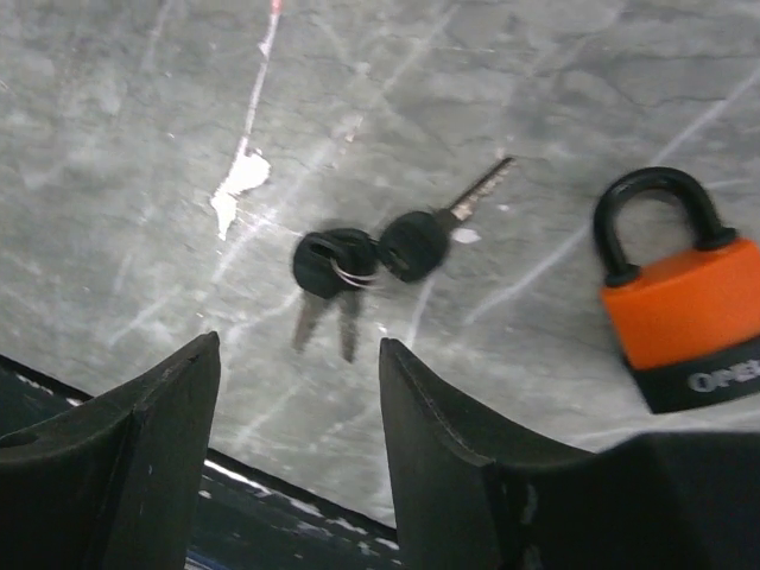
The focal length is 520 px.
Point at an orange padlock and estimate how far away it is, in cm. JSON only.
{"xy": [698, 311], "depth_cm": 14.7}
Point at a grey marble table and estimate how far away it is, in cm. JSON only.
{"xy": [42, 143], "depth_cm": 20.4}
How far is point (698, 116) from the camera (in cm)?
14.9
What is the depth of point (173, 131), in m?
0.189
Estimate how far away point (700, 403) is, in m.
0.152
